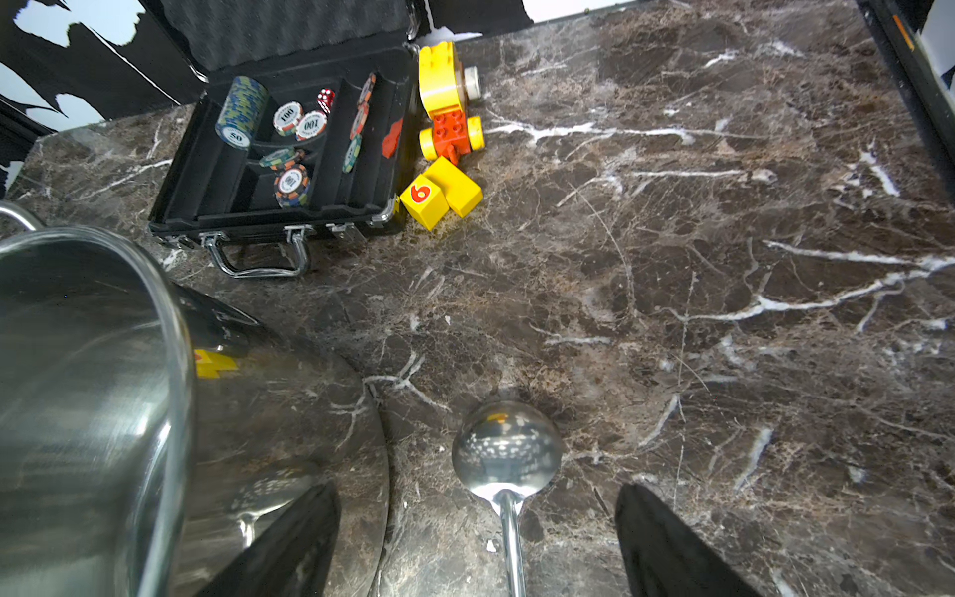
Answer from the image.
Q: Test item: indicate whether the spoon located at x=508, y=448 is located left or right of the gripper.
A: right
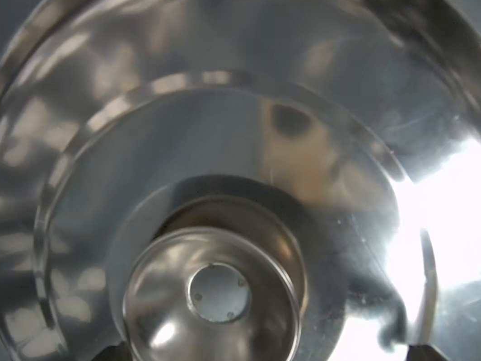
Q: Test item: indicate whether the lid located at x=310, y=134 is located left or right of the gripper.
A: right
